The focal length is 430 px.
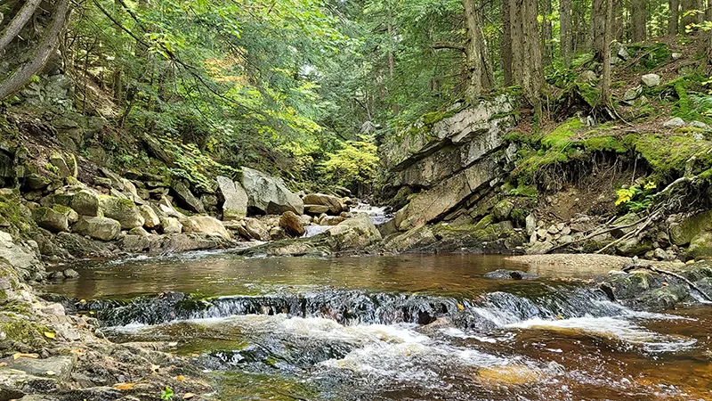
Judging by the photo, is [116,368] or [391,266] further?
[391,266]

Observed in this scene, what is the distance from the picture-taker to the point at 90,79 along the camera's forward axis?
16969mm

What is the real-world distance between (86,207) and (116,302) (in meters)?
5.85

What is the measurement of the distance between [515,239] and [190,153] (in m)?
13.0

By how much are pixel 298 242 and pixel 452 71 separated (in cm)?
1154

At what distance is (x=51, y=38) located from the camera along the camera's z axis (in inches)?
198

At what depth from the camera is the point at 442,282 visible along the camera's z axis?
7570mm

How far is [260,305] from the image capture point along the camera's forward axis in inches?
247

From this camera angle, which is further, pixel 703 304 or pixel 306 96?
pixel 306 96

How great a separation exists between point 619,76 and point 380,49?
12.4 meters

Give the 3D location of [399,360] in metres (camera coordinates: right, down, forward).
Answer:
(0.44, 1.62, 4.37)

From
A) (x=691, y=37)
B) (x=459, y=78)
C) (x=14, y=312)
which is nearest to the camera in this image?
(x=14, y=312)

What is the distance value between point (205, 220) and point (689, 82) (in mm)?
15025

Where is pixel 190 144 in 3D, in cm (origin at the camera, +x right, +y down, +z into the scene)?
(-707, -238, 1852)

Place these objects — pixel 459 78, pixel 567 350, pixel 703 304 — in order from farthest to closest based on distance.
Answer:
pixel 459 78
pixel 703 304
pixel 567 350

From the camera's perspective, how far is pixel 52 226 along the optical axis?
32.4ft

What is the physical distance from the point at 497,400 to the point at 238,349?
2.48 m

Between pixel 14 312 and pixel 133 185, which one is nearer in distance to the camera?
pixel 14 312

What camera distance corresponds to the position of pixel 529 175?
489 inches

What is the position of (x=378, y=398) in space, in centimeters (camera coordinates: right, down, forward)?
(18, 157, 342)

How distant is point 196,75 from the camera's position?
645 centimetres

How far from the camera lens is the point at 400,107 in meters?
26.5

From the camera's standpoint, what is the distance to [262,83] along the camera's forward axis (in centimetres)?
906
